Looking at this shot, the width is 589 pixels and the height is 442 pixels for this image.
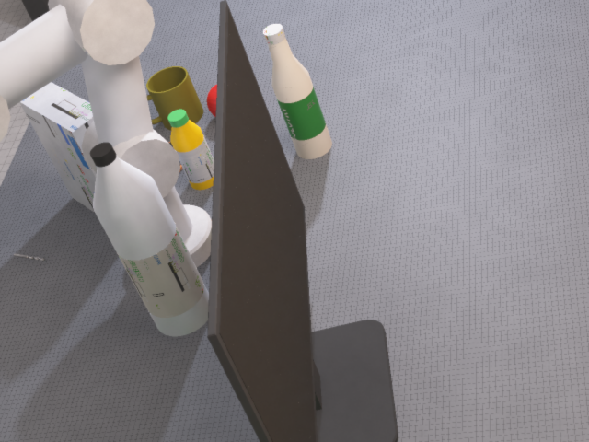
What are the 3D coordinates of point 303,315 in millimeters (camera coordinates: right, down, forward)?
(11, 116, 1394)

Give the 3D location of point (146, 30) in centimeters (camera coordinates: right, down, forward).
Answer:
(-19.4, -25.0, 149.4)

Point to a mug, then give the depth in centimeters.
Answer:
[173,95], 194.8 centimeters

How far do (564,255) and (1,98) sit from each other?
773mm

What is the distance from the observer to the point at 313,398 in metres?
1.33

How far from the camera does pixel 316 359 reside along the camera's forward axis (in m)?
1.49

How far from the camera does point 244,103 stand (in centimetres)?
134.4

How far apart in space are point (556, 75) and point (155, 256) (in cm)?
72.3

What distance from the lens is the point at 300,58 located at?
205.4 cm

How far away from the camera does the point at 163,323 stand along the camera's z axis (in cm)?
160.1

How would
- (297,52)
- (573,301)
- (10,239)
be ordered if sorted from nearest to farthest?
(573,301), (10,239), (297,52)

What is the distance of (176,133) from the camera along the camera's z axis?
1.79 meters

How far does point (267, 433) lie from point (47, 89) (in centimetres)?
92.3

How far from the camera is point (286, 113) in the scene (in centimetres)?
177.4

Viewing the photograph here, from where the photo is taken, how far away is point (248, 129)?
1328 millimetres

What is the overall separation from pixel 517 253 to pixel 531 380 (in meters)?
0.22

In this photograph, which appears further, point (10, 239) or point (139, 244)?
point (10, 239)

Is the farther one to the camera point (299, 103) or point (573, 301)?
point (299, 103)
